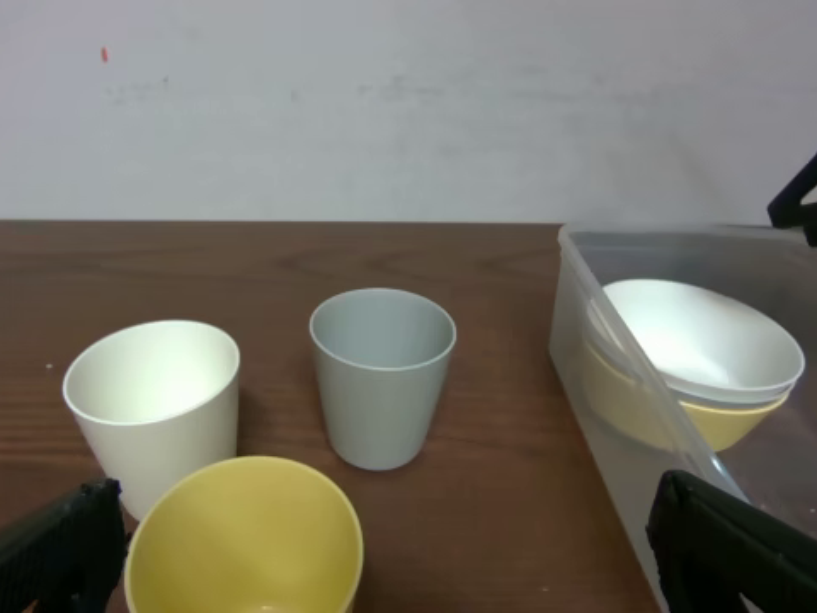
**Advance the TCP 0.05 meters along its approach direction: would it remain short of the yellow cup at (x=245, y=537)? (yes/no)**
Yes

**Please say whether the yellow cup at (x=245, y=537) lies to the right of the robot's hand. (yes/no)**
No

